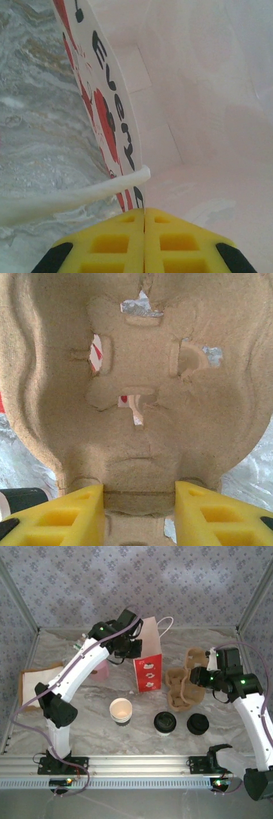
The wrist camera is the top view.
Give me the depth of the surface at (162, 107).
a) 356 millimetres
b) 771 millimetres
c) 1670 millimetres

a) 356 millimetres

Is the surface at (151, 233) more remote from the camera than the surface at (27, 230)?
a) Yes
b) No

b) No

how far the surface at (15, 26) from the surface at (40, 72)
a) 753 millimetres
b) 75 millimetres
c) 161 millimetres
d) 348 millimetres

b) 75 millimetres

